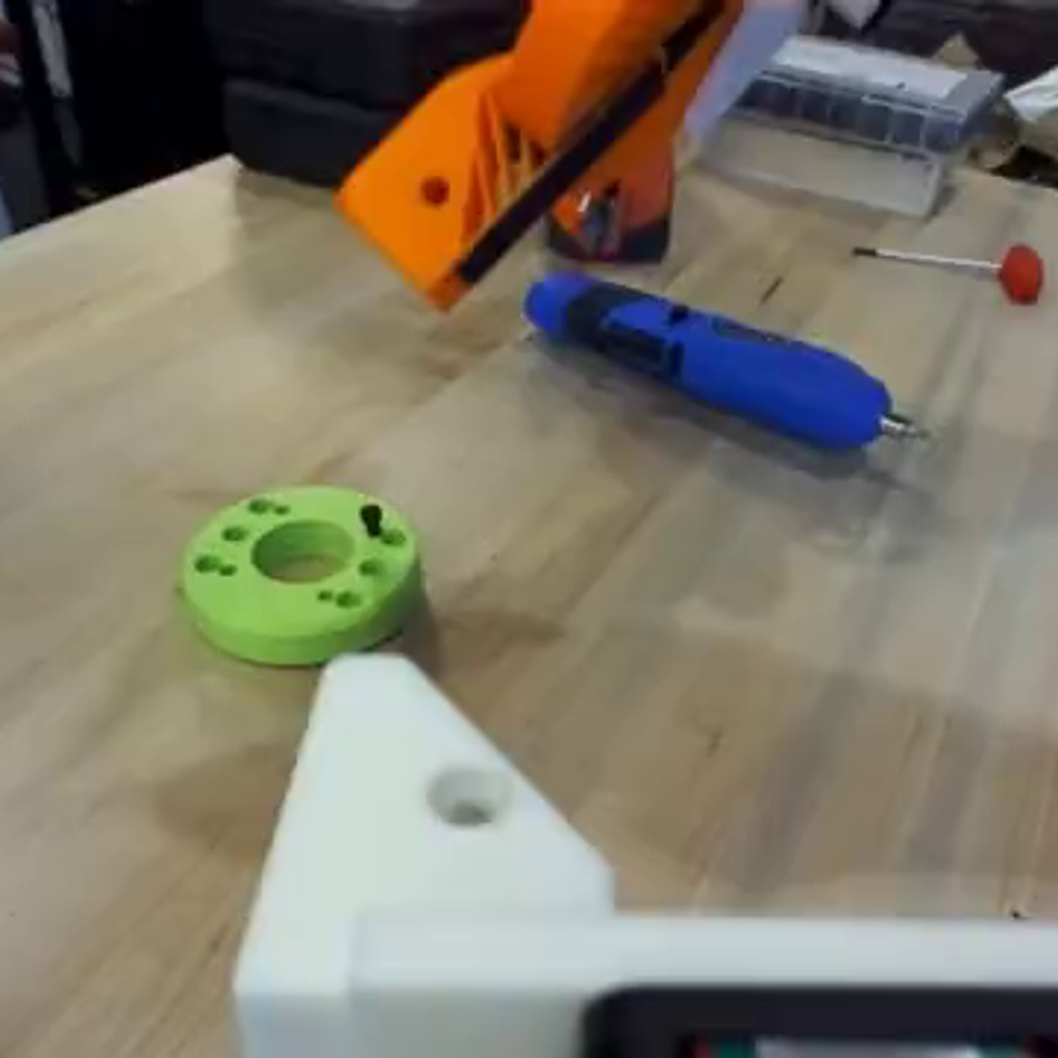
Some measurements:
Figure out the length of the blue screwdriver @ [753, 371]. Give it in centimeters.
close to 22.1 centimeters

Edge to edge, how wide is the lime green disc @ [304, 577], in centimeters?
It measures about 8.7 centimeters.

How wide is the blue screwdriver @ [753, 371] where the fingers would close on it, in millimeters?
42 millimeters

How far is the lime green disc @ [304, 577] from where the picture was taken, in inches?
Maybe 16.7 inches.

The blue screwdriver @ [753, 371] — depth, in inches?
The depth is 20.6 inches.

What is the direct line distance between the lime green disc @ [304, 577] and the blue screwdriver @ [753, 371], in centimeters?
Just about 23.7 centimeters.

